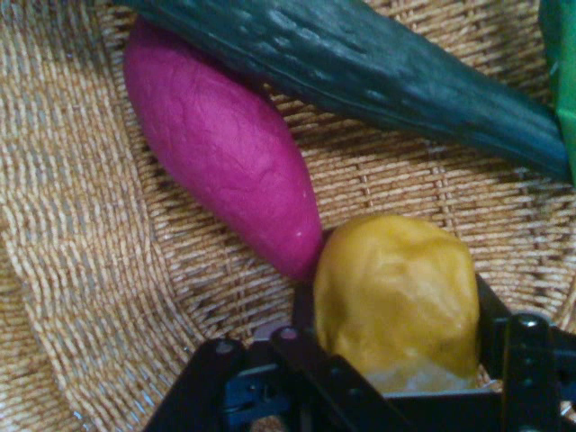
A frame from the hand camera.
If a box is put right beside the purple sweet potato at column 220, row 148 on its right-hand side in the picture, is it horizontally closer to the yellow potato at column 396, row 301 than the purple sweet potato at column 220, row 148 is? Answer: yes
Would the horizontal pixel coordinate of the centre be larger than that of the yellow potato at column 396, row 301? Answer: no
